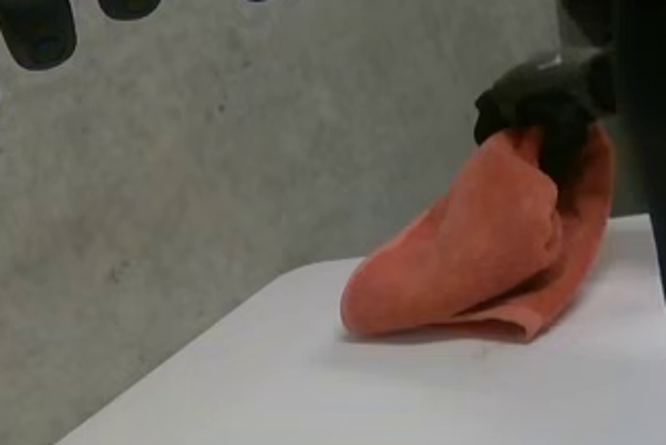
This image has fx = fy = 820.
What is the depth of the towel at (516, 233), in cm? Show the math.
Physical size ≈ 20.0 cm
Edges: (423, 327), (609, 141)
Apparent size = √((609 − 423)² + (327 − 141)²) = 263 px
Distance from the camera = focal length × physical size ÷ apparent size = 820 × 20.0 ÷ 263 = 62.4 cm
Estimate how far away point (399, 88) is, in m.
1.218
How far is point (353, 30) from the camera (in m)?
1.145
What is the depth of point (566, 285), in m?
0.607
